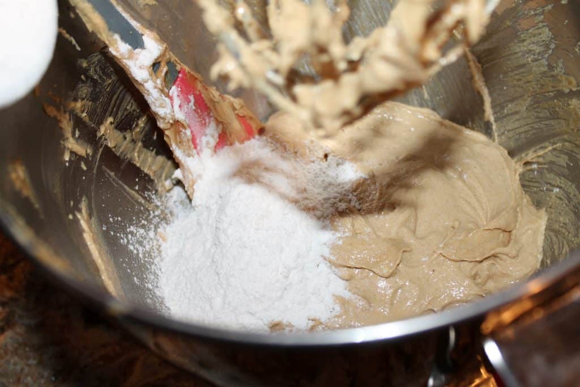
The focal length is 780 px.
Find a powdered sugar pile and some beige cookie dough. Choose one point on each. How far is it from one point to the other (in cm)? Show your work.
Powdered sugar pile: at (254, 239), depth: about 29.6 cm
Beige cookie dough: at (424, 213), depth: about 30.7 cm
Difference across the image: about 6.7 cm
Depth difference = 30.7 - 29.6 = 1.1 cm
Distance = sqrt(difference across the image^2 + depth difference^2) = sqrt(6.7^2 + 1.1^2) = 6.8 cm
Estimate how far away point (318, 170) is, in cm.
31.5
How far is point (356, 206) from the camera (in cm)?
31.1
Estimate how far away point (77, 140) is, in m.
0.284
